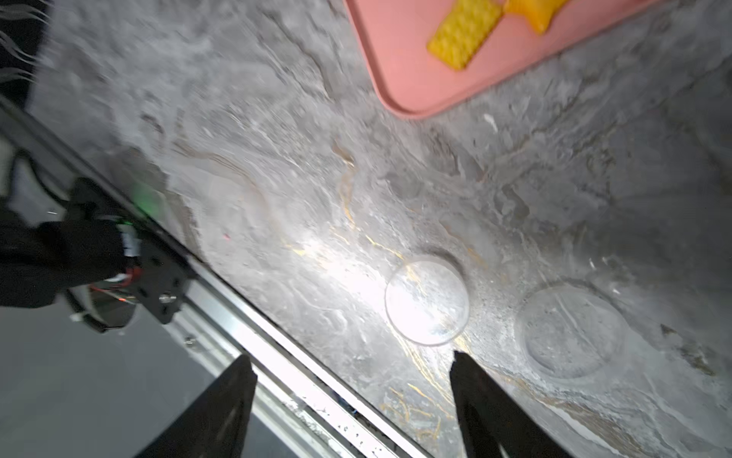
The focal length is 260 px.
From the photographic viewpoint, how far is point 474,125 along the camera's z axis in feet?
0.651

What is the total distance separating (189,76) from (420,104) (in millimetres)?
241

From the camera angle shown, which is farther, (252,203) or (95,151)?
(95,151)

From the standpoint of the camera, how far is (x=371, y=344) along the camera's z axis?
231 mm

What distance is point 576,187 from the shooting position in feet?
0.612

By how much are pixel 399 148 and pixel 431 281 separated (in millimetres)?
106

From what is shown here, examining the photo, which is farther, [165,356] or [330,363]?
[165,356]

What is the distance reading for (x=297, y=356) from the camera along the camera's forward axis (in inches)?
9.81

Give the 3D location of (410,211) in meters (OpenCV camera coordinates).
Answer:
(0.036, -0.014, 0.214)

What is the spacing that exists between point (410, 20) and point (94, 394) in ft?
1.772

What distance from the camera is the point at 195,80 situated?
25.5 cm

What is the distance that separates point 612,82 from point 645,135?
0.039 m

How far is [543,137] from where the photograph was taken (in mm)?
189

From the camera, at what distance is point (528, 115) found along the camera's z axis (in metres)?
0.190

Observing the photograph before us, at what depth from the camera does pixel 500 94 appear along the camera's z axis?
7.59 inches

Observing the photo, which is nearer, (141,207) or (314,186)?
(314,186)

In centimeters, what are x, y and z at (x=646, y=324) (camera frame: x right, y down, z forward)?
(19.0, 6.0, 18.3)

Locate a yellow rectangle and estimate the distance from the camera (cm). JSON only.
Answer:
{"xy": [463, 33], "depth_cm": 18.4}
